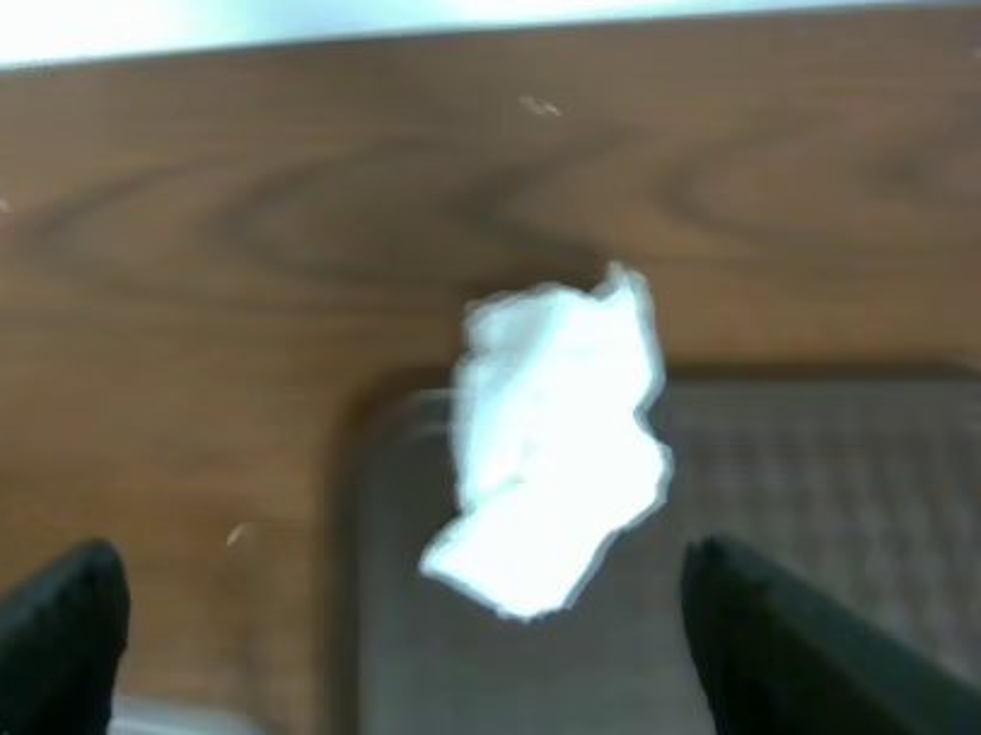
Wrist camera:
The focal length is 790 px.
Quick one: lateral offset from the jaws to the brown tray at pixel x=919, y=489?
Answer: Estimate: 20.3 centimetres right.
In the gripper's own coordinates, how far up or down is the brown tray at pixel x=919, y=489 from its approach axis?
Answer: Go 13.0 centimetres down.
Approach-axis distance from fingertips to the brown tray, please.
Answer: 17.3 centimetres.
